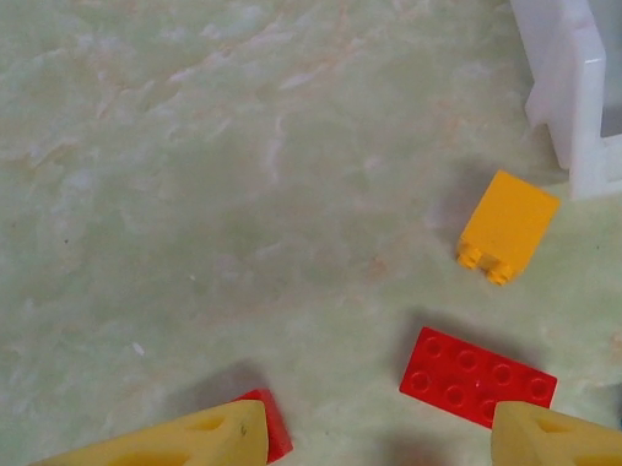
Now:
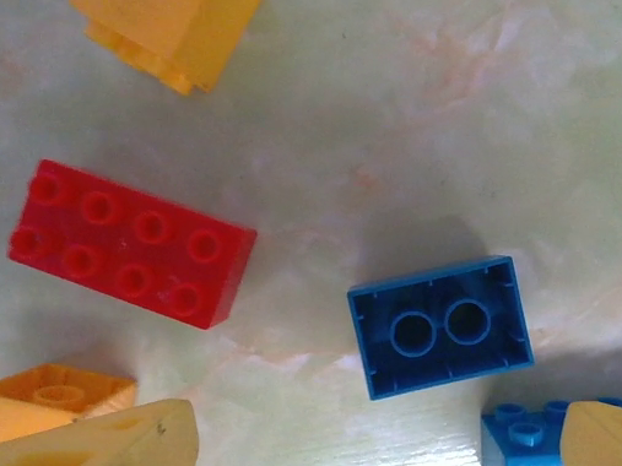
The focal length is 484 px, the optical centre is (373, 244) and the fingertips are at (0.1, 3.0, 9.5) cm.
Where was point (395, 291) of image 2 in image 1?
out of view
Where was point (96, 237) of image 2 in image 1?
[466, 380]
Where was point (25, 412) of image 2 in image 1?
out of view
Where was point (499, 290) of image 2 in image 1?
out of view
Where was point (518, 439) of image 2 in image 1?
out of view
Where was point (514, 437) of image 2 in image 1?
out of view
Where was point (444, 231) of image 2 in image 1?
out of view
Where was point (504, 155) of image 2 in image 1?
out of view
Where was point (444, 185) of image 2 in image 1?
out of view
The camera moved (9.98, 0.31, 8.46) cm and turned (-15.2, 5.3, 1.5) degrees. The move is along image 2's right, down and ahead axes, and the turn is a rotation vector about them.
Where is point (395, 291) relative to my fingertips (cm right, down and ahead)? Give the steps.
In image 1: out of view, so can't triangulate
Estimated depth ≈ 14.2 cm
Right of the camera = (x - centre x) × depth / focal length = (395 - 373) × 14.2 / 484 = 0.6 cm
Down from the camera = (y - centre y) × depth / focal length = (291 - 244) × 14.2 / 484 = 1.4 cm
Offset = (right, down, depth) - fingertips = (0.6, 1.4, 14.2) - (0.1, 3.0, 9.5) = (0.5, -1.6, 4.7) cm
Between the fingers? no
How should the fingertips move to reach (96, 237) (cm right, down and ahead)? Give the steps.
In image 1: (466, 380)
Lens distortion: small
Without the rotation = (466, 380) rotated by (15.2, -5.3, -1.5) degrees = (419, 245)
Parallax in x = 419 - 96 = 323 px
Pixels from centre = 419 - 373 = 46 px
Depth = (focal length × move right - pixels from centre × move ahead) / parallax = (484 × 9.98 - 46 × 8.46) / 323 = (4830.32 - 389.16) / 323 = 4441.16 / 323 = 13.7 cm
Right of the camera = (x - centre x) × depth / focal length = (96 - 373) × 13.7 / 484 = -7.8 cm
Down from the camera = (y - centre y) × depth / focal length = (237 - 244) × 13.7 / 484 = -0.2 cm
Offset = (right, down, depth) - fingertips = (-7.8, -0.2, 13.7) - (0.1, 3.0, 9.5) = (-7.9, -3.2, 4.2) cm
Between the fingers? no
